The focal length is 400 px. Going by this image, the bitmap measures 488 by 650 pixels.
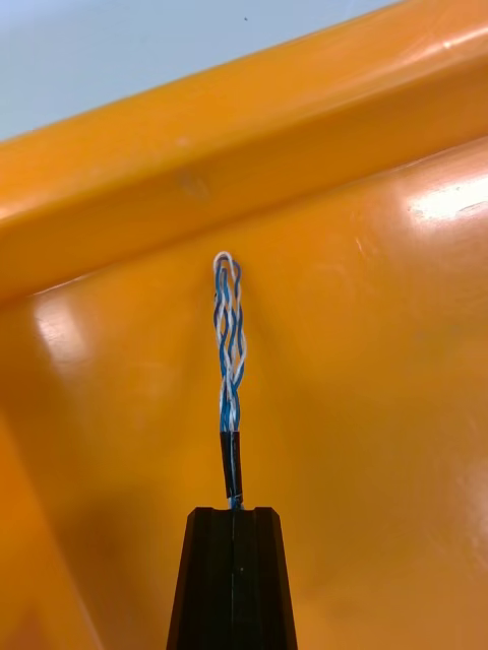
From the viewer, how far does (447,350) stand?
14.9 cm

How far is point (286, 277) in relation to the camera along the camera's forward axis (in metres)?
0.15

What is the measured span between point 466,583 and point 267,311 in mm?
134

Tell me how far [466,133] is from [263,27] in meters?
0.08

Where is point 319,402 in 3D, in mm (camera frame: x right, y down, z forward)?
(31, 29, 150)

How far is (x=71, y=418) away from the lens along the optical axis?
14.8cm

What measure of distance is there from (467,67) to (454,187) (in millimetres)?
68

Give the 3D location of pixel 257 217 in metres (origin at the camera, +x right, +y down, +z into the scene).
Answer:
(0.008, -0.038, 0.143)

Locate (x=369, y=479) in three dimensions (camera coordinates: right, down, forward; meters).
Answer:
(0.051, 0.059, 0.153)

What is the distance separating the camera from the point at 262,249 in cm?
14.5

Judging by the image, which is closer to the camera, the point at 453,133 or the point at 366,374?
the point at 453,133

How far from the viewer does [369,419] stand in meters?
0.15

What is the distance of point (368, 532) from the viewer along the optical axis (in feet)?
0.51

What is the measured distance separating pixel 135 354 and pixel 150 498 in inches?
2.18

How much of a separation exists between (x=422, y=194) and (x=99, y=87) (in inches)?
4.80

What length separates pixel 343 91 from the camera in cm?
8.0

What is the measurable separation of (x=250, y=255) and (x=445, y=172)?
7.7 centimetres

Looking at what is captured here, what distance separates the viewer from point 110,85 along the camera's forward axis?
0.14 meters

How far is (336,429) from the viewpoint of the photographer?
0.15 metres
